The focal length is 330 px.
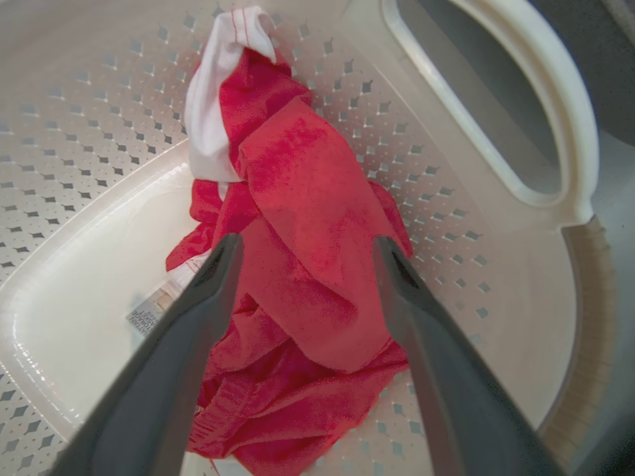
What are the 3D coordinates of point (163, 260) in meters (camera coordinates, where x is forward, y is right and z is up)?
(0.222, -0.108, -0.016)

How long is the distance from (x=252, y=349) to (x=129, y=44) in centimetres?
15.0

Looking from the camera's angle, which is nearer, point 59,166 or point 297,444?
point 59,166

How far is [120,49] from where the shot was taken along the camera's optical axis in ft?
0.39

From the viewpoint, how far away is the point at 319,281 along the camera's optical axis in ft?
0.51

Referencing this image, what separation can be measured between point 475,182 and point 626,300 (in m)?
0.32

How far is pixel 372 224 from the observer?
0.509 ft

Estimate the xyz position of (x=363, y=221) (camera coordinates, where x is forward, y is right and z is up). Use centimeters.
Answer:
(15.3, 2.1, 0.8)

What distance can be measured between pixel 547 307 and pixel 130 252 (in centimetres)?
23.7

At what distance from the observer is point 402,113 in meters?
0.14

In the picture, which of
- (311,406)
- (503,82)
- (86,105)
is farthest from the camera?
(503,82)

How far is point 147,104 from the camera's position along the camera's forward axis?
154mm

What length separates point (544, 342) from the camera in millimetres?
136

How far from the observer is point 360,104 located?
0.15 m

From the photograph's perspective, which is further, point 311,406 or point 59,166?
point 311,406

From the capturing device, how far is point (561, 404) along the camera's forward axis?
0.411ft

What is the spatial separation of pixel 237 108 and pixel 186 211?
105 millimetres

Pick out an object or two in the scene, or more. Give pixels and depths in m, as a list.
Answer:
- paper label [149, 310]: 0.221 m
- red clothing [298, 199]: 0.144 m
- basket wall [40, 131]: 0.123 m
